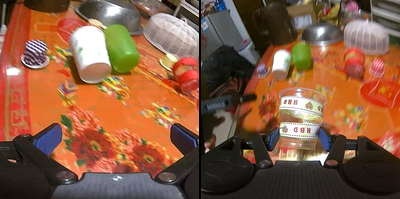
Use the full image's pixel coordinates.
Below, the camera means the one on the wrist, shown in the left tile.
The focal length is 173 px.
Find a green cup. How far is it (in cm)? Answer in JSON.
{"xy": [121, 47], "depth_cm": 31.3}
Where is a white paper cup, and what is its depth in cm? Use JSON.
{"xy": [91, 57], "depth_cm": 25.6}
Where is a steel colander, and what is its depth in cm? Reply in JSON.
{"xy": [110, 13], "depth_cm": 48.5}
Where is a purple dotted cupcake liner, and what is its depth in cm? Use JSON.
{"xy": [34, 53], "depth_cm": 25.0}
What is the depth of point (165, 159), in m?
0.232
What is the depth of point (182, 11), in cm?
66.4
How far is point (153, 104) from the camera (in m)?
0.316
